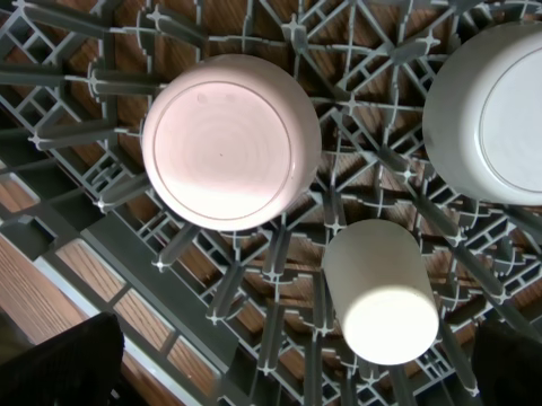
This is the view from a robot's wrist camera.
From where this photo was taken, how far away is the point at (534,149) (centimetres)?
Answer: 19.6 centimetres.
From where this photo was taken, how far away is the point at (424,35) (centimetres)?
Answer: 24.7 centimetres.
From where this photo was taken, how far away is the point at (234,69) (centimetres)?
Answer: 20.4 centimetres.
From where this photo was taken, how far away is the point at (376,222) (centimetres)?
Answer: 27.3 centimetres.
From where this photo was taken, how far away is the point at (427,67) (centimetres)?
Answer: 25.9 centimetres.
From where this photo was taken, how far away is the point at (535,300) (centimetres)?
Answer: 31.4 centimetres.
